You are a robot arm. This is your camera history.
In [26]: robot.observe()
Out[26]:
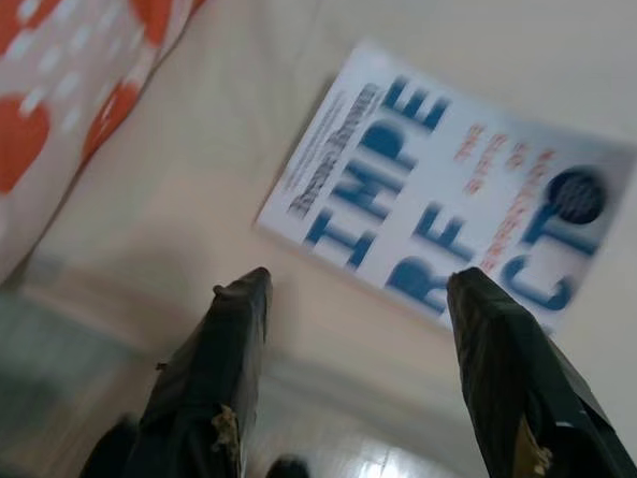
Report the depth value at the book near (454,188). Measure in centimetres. 28.2 cm, roughly.
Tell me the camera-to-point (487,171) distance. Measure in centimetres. Point (487,171) sits about 28.3 cm away.
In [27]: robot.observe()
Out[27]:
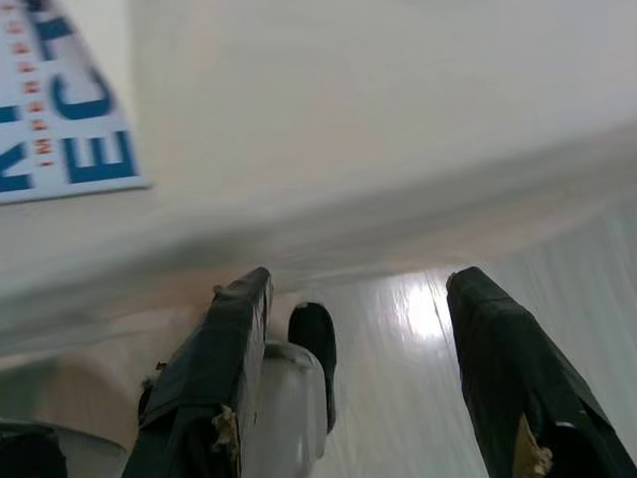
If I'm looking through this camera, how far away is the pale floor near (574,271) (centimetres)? Somewhere near 67.8 cm.
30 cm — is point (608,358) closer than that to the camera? no
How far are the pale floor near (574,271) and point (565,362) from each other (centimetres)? Somewhere around 70.4 cm.
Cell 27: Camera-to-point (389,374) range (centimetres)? Somewhere near 68.2 cm.
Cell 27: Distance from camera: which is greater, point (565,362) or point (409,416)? It would be point (409,416).
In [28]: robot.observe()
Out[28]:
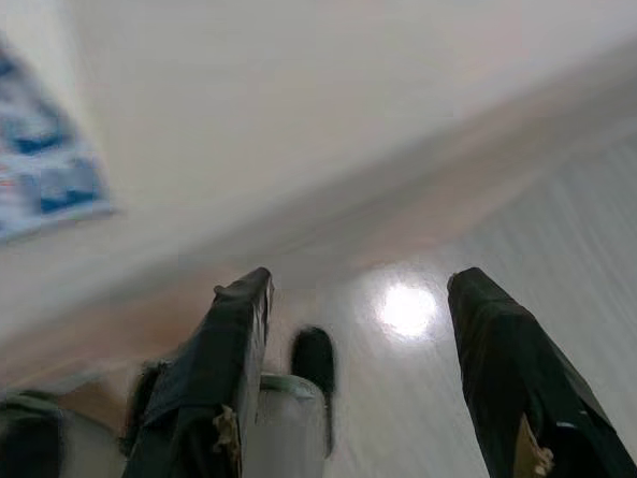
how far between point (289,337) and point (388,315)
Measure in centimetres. Looks like 15.9 cm.
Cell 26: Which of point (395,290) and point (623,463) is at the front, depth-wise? Point (623,463) is the nearer one.
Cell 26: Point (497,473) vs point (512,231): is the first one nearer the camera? yes
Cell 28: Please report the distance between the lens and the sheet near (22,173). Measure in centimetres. 23.7 cm, roughly.
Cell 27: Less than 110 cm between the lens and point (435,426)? yes
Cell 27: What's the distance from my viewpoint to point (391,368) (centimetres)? 68.4 cm or so.
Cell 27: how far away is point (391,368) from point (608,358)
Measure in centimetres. Approximately 32.3 cm.
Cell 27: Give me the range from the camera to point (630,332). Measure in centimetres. Looks like 66.1 cm.
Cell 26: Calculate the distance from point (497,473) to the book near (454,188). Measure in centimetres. They're about 22.5 cm apart.
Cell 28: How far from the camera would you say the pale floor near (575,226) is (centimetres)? About 69.1 cm from the camera.
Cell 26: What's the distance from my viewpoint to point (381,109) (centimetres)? It's about 30.1 cm away.
